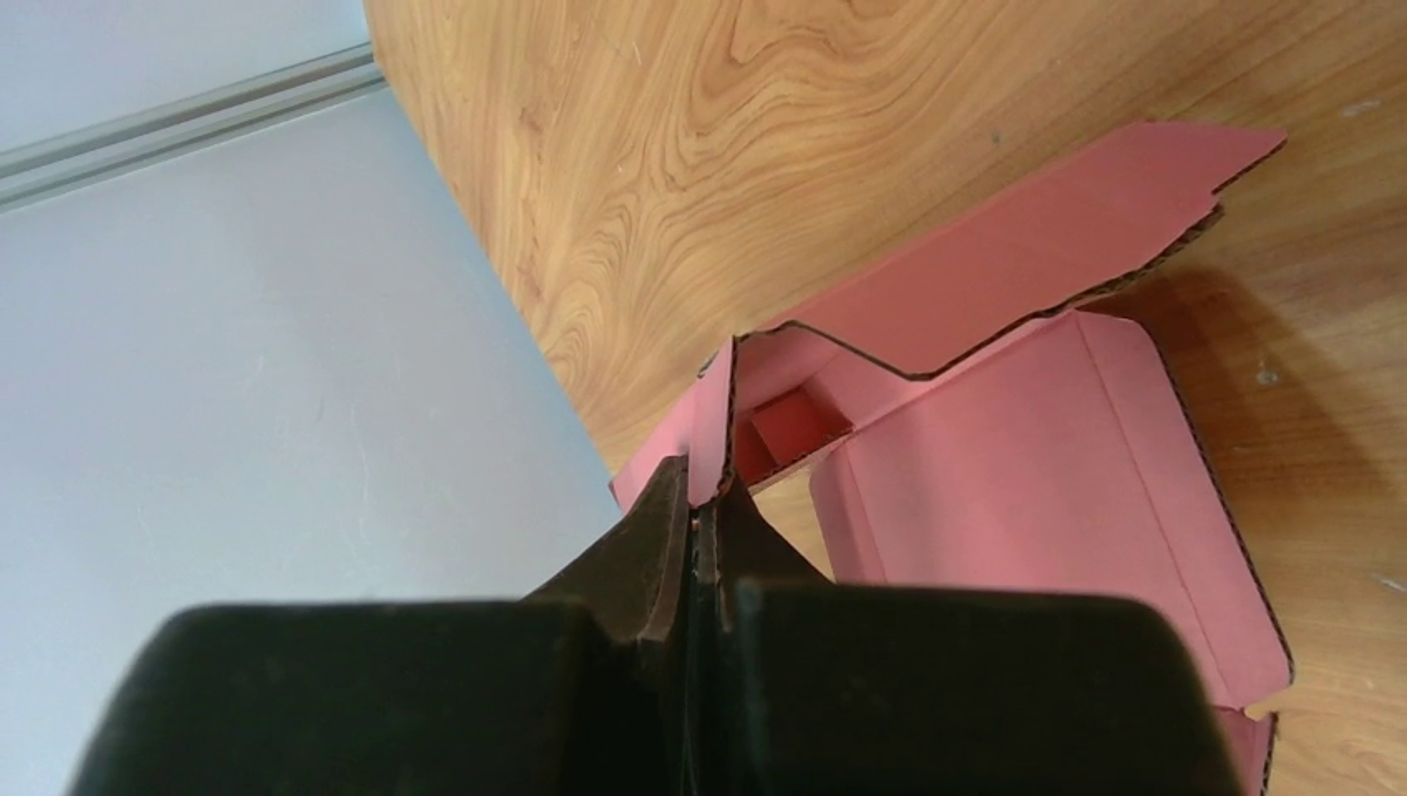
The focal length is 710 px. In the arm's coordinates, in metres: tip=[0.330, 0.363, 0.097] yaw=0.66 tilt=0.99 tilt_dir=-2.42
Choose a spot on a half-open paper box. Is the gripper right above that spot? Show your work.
Half-open paper box: pixel (974, 405)
Spot straight below the gripper: (954, 314)
Gap right in the image ≈ 0.019 m
Gap up in the image ≈ -0.008 m
Image right, in the arm's axes = (cos(yaw), sin(yaw)) = (cos(0.66), sin(0.66)) = (0.790, 0.613)
Image up, in the arm's axes = (-sin(yaw), cos(yaw)) = (-0.613, 0.790)
Move = gap right * image right + gap up * image up = 0.019 * (0.790, 0.613) + (-0.008) * (-0.613, 0.790) = (0.020, 0.005) m
Target = tip + move = (0.330, 0.363) + (0.020, 0.005) = (0.350, 0.368) m
Distance to move = sqrt(0.020^2 + 0.005^2) = 0.021 m
Lined up (within 0.02 m)? 0.021 >= 0.02, so no
